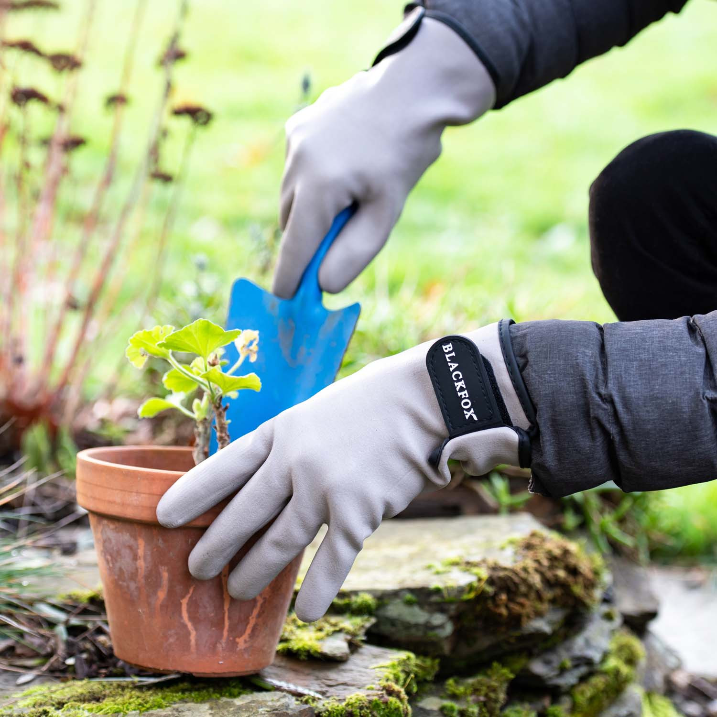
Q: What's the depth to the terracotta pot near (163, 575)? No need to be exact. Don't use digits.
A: seven hundred three millimetres
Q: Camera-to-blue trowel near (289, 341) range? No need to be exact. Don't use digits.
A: eight hundred thirty-seven millimetres
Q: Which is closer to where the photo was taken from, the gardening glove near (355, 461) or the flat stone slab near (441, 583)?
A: the gardening glove
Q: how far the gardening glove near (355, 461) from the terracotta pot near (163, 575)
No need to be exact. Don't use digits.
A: one hundred thirty-five millimetres
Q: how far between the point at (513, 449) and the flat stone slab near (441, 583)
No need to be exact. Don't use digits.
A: two hundred eleven millimetres
